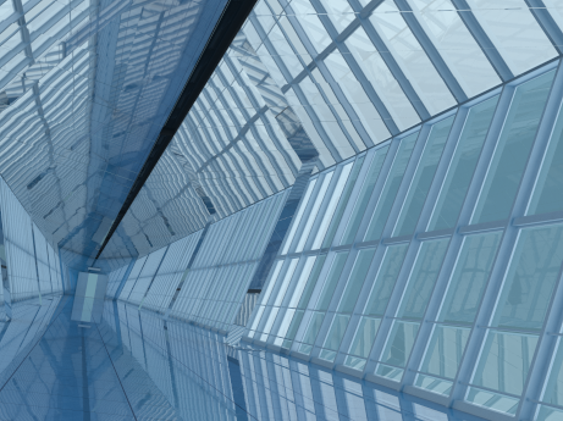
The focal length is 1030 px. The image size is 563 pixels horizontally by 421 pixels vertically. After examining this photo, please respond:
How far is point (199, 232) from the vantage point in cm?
5888

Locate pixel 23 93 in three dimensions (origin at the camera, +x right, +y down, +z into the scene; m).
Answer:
(-4.77, -2.14, 19.24)

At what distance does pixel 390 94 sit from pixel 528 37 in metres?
3.89

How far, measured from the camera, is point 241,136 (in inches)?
773

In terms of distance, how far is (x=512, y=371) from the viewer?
3143 cm

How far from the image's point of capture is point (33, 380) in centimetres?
994

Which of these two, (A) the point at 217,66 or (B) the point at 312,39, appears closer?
(B) the point at 312,39

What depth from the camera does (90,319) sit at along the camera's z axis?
31.5m

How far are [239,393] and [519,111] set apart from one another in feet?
87.9

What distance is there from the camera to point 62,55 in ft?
48.4

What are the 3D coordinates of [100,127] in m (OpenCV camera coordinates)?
(-3.51, -1.61, 20.34)

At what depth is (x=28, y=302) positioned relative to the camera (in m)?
41.1

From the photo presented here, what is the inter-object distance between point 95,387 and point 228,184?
2048 cm

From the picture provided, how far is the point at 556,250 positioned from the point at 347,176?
12003 mm

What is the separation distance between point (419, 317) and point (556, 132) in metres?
8.78

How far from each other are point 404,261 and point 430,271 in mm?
15542

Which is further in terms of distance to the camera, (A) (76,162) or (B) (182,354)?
(A) (76,162)

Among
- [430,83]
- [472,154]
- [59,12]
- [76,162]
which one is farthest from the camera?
[472,154]

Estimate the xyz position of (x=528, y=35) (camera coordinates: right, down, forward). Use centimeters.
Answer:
(295, -205, 1223)

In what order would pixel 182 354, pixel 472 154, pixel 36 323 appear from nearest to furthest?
pixel 182 354, pixel 36 323, pixel 472 154

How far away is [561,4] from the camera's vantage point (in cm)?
1070

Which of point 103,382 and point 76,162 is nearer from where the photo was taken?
point 103,382

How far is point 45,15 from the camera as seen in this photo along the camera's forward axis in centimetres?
1267
